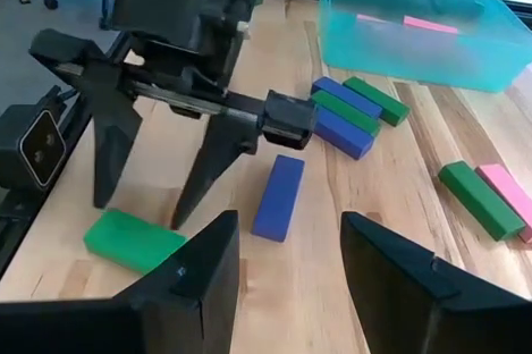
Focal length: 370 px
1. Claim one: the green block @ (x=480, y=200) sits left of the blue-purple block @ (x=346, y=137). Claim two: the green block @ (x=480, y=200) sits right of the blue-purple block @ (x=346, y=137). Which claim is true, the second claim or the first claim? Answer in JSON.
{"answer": "the second claim"}
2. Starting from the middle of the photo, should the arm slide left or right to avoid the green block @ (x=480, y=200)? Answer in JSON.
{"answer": "left"}
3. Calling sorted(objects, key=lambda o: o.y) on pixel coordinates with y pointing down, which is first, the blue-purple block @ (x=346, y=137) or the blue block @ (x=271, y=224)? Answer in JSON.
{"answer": "the blue-purple block"}
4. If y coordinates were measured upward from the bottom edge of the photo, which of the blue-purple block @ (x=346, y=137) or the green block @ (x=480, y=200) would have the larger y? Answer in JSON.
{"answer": "the blue-purple block"}
